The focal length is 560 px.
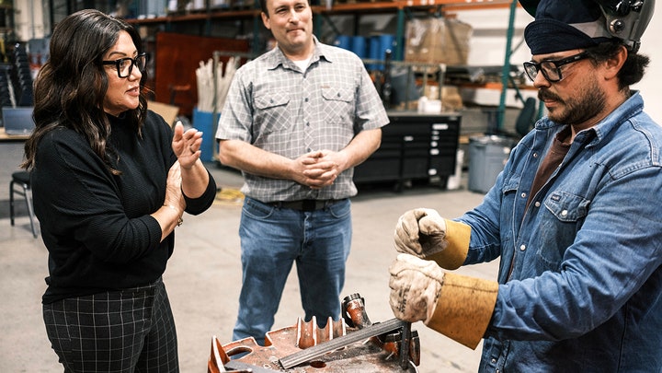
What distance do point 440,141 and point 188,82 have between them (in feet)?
15.1

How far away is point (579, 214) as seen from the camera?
3.74 feet

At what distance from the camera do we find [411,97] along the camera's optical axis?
7145 millimetres

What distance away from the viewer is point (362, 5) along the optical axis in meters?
8.18

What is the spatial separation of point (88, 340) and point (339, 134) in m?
1.21

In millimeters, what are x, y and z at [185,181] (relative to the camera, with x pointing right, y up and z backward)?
(-430, 14, -1661)

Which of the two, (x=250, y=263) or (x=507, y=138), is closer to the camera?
(x=250, y=263)

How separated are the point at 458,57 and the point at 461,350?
541 cm

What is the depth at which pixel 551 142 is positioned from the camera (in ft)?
4.52

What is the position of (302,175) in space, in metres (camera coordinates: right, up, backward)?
(-0.11, 0.04, -2.13)

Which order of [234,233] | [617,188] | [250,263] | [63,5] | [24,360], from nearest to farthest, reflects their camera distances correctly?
[617,188], [250,263], [24,360], [234,233], [63,5]

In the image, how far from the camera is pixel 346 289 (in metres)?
3.79

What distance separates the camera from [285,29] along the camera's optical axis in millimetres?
2205

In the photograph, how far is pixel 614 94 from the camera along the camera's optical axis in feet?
3.91

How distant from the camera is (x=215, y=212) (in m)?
5.58

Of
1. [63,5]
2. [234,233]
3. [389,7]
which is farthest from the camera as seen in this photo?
[63,5]

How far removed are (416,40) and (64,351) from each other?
667 cm

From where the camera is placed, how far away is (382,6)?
798cm

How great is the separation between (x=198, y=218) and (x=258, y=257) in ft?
10.7

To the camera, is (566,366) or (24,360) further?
(24,360)

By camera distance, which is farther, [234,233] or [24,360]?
[234,233]

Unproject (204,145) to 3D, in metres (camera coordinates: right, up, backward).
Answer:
(-1.74, 0.56, -7.74)

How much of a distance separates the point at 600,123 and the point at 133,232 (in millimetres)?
1157
